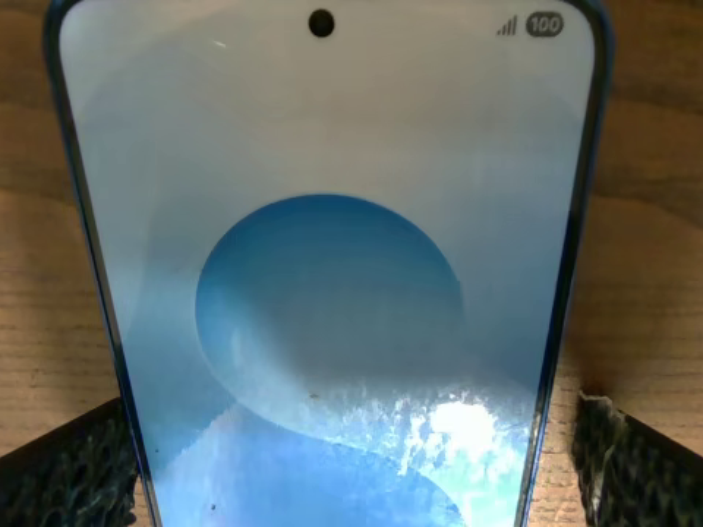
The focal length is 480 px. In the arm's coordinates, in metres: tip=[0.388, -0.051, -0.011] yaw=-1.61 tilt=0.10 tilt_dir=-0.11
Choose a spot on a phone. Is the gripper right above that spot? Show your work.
Phone: at (331, 147)
Where the gripper would land: (365, 432)
Offset right in the picture ≈ -0.005 m
Offset up in the picture ≈ 0.057 m
Picture right, in the arm's axes = (cos(yaw), sin(yaw)) = (cos(-1.61), sin(-1.61)) = (-0.039, -0.999)
Picture up, in the arm's axes = (-sin(yaw), cos(yaw)) = (0.999, -0.039)
Move = offset right × picture right + offset up × picture up = -0.005 × (-0.039, -0.999) + 0.057 × (0.999, -0.039) = (0.057, 0.003) m
Target = tip + move = (0.388, -0.051) + (0.057, 0.003) = (0.445, -0.048) m
Length of the move = √(0.057² + 0.003²) = 0.057 m
Lined up (within 0.02 m)? 0.057 ≥ 0.02, so no
